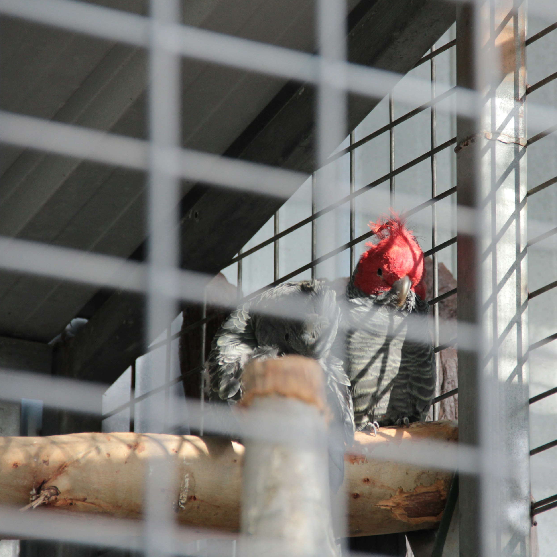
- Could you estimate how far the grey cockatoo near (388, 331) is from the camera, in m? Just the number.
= 1.439
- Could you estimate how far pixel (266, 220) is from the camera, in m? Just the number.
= 1.469
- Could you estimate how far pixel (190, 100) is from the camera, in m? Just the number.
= 1.388
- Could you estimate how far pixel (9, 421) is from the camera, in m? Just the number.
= 1.574
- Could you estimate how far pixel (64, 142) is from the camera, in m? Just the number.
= 1.332
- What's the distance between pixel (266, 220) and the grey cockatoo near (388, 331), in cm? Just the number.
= 18.7
